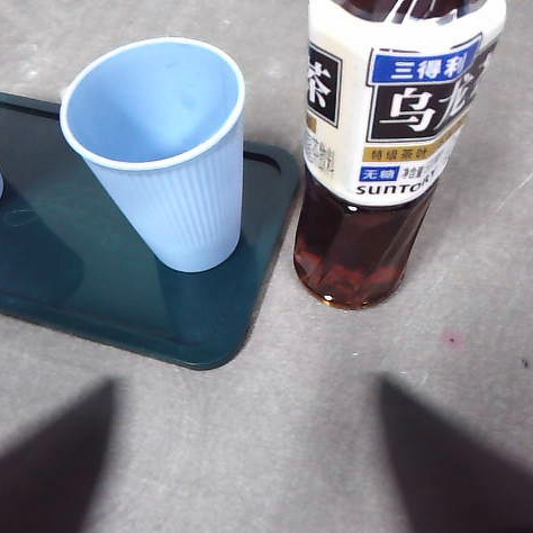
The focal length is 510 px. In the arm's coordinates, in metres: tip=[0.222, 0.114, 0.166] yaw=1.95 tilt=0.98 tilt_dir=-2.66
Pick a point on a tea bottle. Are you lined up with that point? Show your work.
Tea bottle: pixel (389, 159)
Going straight down, the gripper lands at: (290, 502)
Error right in the picture ≈ 0.049 m
Error up in the picture ≈ 0.093 m
Picture right, in the arm's axes = (cos(yaw), sin(yaw)) = (cos(1.95), sin(1.95)) = (-0.370, 0.929)
Picture up, in the arm's axes = (-sin(yaw), cos(yaw)) = (-0.929, -0.370)
Move = error right × picture right + error up × picture up = 0.049 × (-0.370, 0.929) + 0.093 × (-0.929, -0.370) = (-0.105, 0.011) m
New position = tip + move = (0.222, 0.114) + (-0.105, 0.011) = (0.117, 0.125) m
Length of the move = √((-0.105)² + 0.011²) = 0.106 m
Lined up (within 0.02 m)? 0.106 ≥ 0.02, so no
